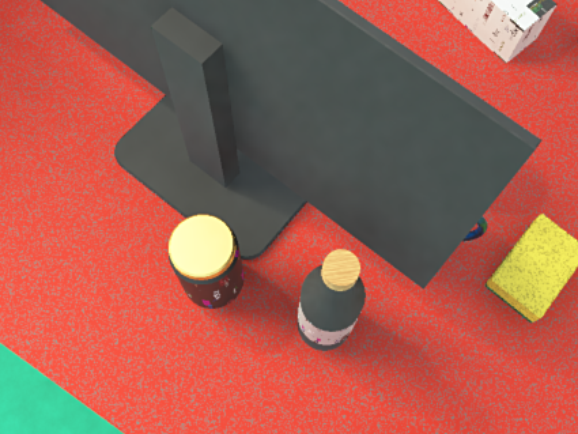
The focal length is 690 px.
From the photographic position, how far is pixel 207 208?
80.6 cm

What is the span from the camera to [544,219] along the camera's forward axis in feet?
2.565

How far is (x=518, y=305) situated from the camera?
75.9 cm

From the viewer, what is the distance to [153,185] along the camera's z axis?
0.815 m

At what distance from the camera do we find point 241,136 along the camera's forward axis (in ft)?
2.365

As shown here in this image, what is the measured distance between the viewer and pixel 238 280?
73.6cm

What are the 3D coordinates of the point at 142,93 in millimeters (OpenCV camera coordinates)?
(-180, -153, 866)

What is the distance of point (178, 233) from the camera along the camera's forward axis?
0.666 m

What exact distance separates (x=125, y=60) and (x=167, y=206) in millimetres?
170

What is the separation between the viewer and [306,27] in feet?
1.501

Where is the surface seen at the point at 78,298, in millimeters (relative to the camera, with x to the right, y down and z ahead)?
(-226, 87, 781)

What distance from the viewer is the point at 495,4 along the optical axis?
0.828 meters

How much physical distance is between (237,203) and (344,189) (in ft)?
0.657

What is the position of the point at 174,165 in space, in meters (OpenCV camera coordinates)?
(-0.132, -0.061, 0.823)
